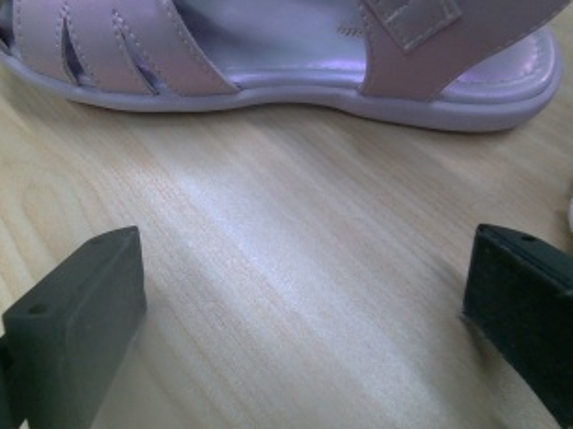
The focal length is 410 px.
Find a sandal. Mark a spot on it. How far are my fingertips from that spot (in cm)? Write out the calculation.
Where the fingertips would meet: pixel (300, 247), depth ≈ 11.2 cm
Sandal: pixel (437, 64), depth ≈ 10.4 cm
Forward = object depth − fingertip depth = 10.4 − 11.2 = -0.8 cm
Right of the fingertips ≈ 3.5 cm
Down from the fingertips ≈ -4.7 cm
Total distance = √(forward² + right² + down²) = √((-0.8)² + 3.5² + (-4.7)²) = 5.9 cm
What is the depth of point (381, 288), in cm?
10.3
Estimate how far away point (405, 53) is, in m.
0.101
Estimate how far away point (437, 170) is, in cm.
12.0
